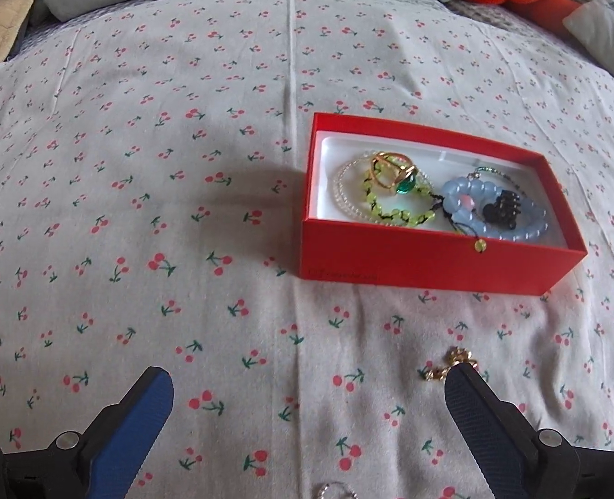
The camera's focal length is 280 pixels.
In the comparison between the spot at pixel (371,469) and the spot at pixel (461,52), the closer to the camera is the spot at pixel (371,469).
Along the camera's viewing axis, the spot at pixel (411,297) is 20.1 cm out.
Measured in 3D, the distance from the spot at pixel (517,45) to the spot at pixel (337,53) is 33.1 cm.
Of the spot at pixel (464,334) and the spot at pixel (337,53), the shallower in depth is the spot at pixel (464,334).
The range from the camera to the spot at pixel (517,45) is 39.6 cm.
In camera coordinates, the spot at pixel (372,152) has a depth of 21.5 cm.
